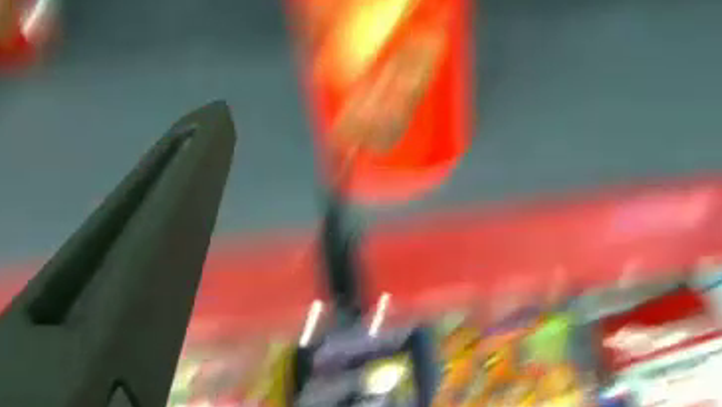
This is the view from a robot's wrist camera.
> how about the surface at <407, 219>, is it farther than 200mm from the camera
Yes
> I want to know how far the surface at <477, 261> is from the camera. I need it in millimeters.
258mm
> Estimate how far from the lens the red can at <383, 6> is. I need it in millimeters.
208mm
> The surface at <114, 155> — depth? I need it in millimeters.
306mm
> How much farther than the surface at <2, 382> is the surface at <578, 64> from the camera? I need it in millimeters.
239mm
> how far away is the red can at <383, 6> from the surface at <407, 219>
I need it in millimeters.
87mm
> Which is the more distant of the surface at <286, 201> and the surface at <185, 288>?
The surface at <286, 201>
